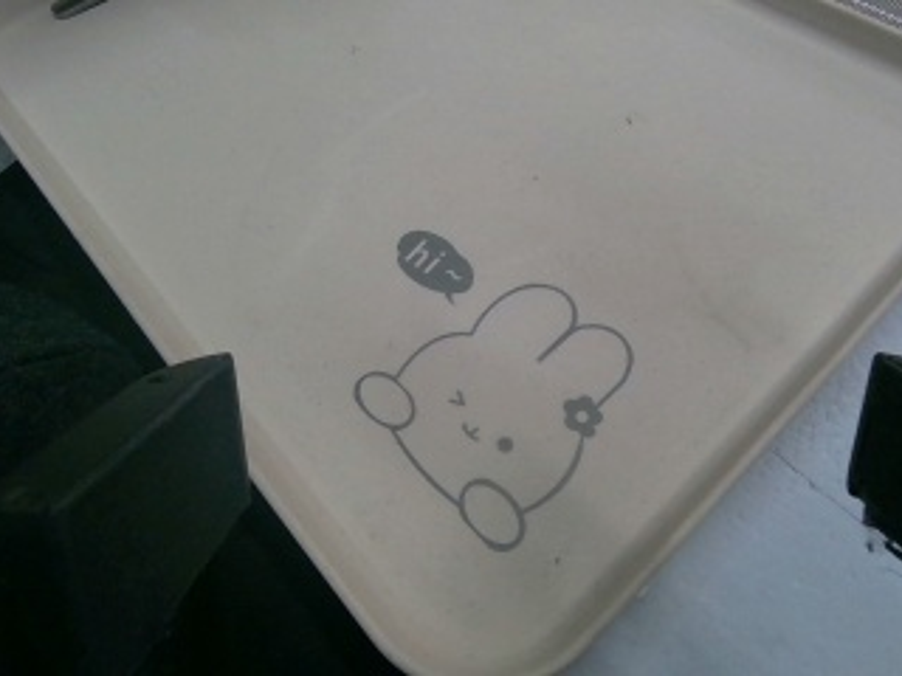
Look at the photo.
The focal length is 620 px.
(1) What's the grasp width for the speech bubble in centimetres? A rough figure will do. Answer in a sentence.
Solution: In reality, the speech bubble is 2 centimetres wide.
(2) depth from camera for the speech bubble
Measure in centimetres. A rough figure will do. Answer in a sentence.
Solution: Seen from the camera, the speech bubble lies at a depth of 21 centimetres.
